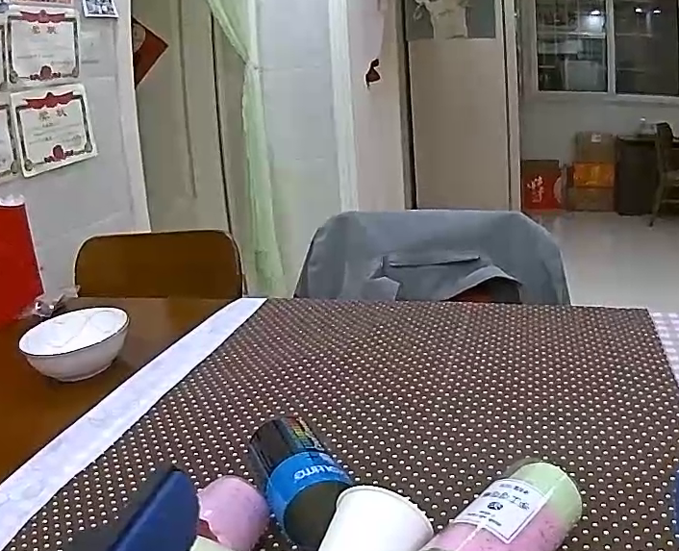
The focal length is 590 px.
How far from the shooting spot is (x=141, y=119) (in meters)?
2.514

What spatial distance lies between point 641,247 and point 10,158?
356.1 centimetres

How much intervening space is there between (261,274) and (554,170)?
119.62 inches

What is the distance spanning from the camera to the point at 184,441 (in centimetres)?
59.0

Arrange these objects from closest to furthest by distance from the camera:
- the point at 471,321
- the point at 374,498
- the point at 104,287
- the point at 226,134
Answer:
1. the point at 374,498
2. the point at 471,321
3. the point at 104,287
4. the point at 226,134

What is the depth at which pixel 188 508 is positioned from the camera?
10.8 cm

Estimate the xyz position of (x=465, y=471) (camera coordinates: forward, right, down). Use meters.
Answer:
(0.494, 0.108, 0.172)

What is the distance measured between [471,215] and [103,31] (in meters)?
1.195

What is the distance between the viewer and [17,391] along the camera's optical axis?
735 millimetres

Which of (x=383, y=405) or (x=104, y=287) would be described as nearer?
(x=383, y=405)

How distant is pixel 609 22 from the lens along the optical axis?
4408 millimetres

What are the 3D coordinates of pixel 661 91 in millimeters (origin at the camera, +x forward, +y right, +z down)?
(4431, 2717, -1640)

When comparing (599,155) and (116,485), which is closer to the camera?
(116,485)

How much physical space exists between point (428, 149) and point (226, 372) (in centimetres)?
351.0

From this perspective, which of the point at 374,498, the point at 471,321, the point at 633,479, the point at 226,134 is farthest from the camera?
the point at 226,134

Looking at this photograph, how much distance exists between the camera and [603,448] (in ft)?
1.612

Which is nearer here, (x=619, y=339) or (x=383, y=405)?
(x=383, y=405)

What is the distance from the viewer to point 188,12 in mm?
2386

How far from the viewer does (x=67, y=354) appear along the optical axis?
727mm

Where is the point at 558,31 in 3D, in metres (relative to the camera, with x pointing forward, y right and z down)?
(4.576, 1.811, -2.139)

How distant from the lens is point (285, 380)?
27.67 inches

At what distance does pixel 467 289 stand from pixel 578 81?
170.89 inches

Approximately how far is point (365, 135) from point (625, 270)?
5.520 feet
